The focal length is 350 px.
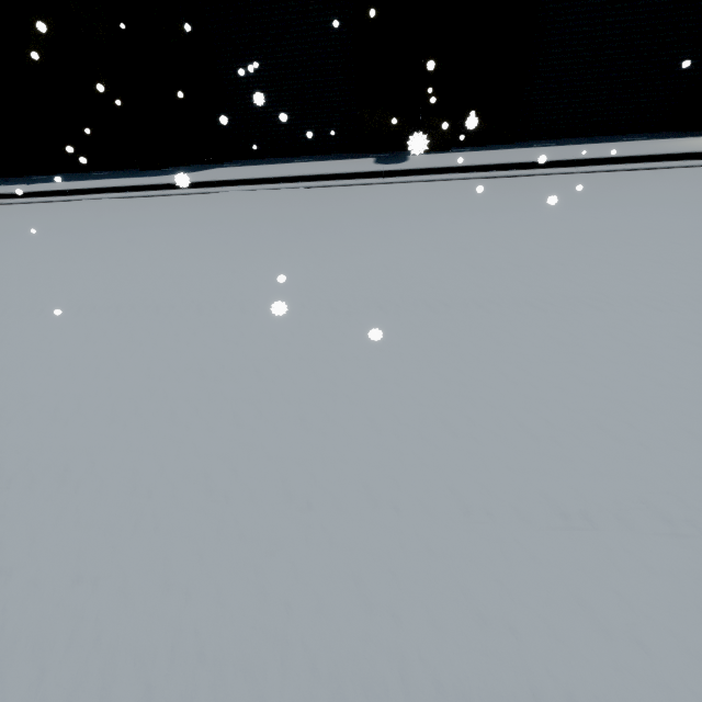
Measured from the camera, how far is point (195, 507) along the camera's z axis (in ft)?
8.66

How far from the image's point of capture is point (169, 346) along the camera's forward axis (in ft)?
14.1

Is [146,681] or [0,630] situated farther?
[0,630]

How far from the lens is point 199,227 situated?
7.89 meters

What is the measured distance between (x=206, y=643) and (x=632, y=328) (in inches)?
188

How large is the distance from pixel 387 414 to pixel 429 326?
1480 mm

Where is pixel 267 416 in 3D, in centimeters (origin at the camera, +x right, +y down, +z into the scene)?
(-78, 61, 328)

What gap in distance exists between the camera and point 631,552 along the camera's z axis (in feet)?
7.14

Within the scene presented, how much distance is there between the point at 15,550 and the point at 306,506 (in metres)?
2.05

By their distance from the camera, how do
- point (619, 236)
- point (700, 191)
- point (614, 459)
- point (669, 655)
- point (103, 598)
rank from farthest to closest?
point (700, 191)
point (619, 236)
point (614, 459)
point (103, 598)
point (669, 655)

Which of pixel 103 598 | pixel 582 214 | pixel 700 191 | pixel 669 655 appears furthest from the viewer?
pixel 700 191

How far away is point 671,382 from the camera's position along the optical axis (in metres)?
3.23

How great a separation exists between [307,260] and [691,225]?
6546 mm

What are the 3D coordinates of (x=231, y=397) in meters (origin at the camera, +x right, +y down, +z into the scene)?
(-1.19, 0.47, 3.52)

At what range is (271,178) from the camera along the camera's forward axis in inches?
404

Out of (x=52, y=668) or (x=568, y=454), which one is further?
(x=568, y=454)

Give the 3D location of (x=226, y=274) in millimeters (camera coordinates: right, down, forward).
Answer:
(-2062, -1262, 5812)

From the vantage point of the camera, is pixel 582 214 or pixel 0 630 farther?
pixel 582 214

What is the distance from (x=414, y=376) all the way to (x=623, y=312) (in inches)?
108

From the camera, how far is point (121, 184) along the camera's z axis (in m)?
10.9

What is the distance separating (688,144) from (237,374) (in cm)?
1317

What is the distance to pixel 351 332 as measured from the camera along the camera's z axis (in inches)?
167

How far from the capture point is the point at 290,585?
218cm
